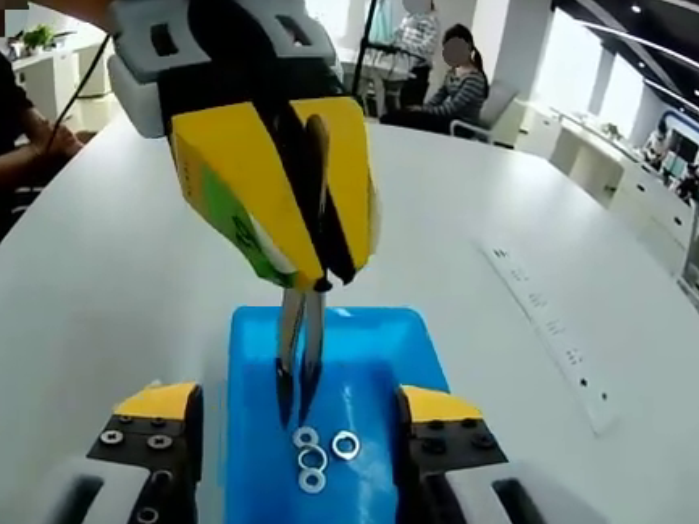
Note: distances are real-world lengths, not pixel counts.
The spot at pixel (26, 168) lies at a distance from the spot at pixel (397, 152) of about 851 millimetres.
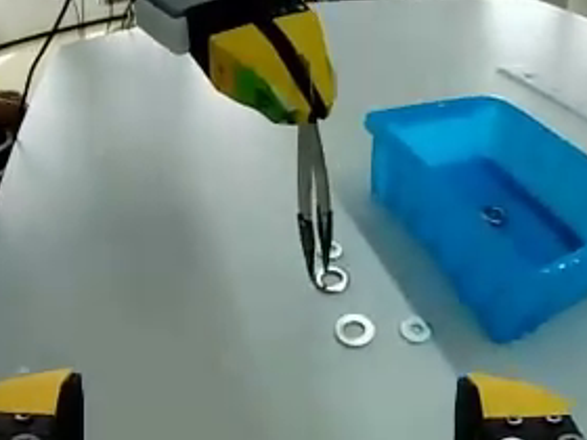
The spot at pixel (61, 156) lies at a distance from the spot at pixel (307, 281) of about 259 millimetres.
